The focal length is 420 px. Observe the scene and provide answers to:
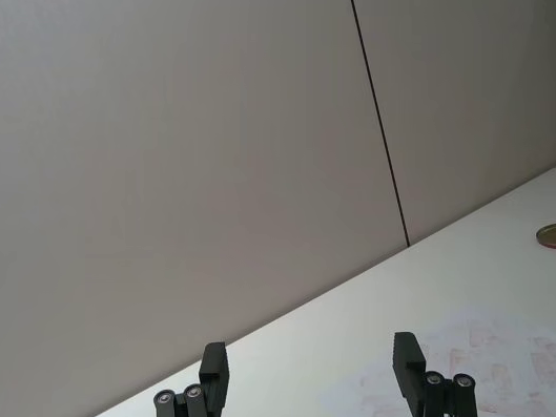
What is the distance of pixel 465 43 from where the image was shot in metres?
0.614

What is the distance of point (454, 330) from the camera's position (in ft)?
1.320

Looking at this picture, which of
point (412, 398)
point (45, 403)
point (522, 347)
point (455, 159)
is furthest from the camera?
point (455, 159)

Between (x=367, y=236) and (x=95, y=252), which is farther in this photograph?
(x=367, y=236)

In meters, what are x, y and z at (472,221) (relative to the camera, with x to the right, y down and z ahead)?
(0.298, 0.019, 0.624)

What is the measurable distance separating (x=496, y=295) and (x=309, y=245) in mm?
223

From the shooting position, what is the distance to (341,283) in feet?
1.848

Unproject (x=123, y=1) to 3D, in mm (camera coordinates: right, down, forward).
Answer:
(-151, -202, 407)

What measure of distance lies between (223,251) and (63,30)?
0.271 metres

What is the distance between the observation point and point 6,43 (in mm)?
369

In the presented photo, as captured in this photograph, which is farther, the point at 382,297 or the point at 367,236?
the point at 367,236

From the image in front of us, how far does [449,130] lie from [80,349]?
56.6cm

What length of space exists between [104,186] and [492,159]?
23.16 inches

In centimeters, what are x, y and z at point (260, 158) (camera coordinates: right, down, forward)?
(-2.1, -5.9, 49.0)

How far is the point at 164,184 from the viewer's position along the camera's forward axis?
1.456 ft

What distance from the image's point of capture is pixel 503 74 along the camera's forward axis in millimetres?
659

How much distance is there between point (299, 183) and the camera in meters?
0.517

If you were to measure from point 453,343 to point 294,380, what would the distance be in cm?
15.5

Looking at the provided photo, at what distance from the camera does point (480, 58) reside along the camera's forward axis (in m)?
0.632

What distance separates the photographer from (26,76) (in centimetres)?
37.8

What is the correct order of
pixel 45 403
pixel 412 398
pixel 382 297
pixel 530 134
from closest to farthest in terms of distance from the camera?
pixel 412 398, pixel 45 403, pixel 382 297, pixel 530 134

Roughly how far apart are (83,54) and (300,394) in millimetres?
379
